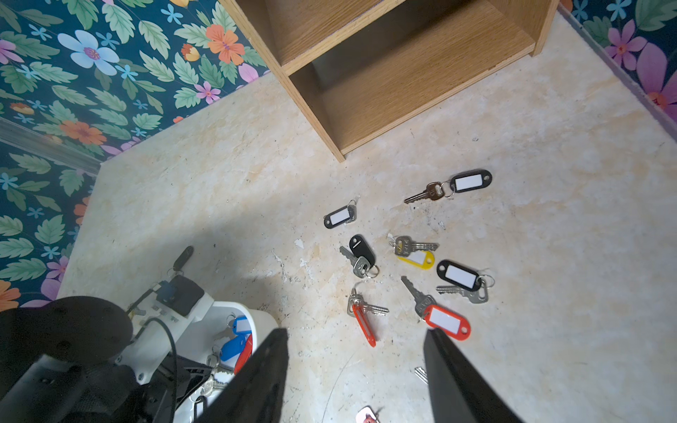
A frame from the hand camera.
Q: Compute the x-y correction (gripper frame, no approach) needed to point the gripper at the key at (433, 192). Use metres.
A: 0.110 metres right, then 0.038 metres down
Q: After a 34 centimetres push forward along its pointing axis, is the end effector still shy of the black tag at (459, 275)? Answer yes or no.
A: no
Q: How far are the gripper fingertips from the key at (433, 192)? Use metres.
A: around 0.256 metres
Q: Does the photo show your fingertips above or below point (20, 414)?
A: above
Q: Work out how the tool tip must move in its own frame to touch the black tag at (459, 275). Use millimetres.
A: 124 millimetres right, then 98 millimetres down, then 147 millimetres forward
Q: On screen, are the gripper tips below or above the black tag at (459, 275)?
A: below
